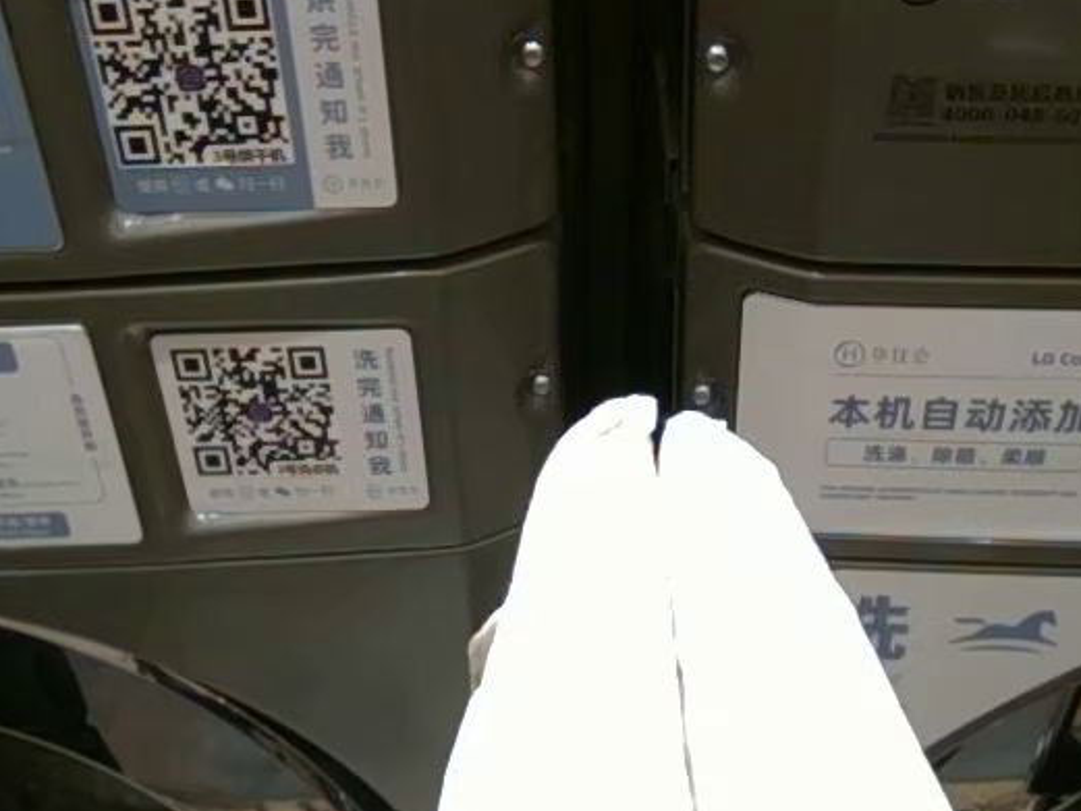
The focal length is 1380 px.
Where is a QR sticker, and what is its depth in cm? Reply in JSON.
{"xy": [293, 405], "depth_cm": 55.1}
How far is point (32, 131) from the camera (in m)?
0.471
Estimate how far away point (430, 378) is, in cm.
54.4
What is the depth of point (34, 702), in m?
0.667
